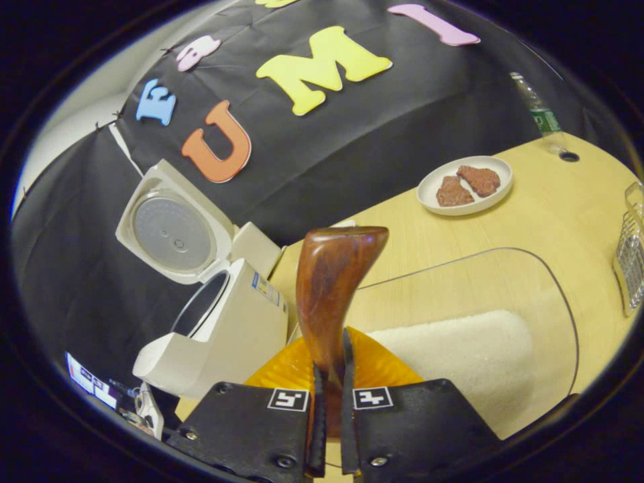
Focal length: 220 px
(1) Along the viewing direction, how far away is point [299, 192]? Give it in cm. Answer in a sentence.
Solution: In this image, the depth of point [299, 192] is roughly 67.8 cm.
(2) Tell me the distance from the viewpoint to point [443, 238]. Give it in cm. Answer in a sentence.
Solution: From the viewpoint of this photo, point [443, 238] is 32.4 cm away.
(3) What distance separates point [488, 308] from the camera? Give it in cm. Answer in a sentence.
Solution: The range from the camera to point [488, 308] is 17.6 cm.
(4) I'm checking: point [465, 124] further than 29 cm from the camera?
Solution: Yes.
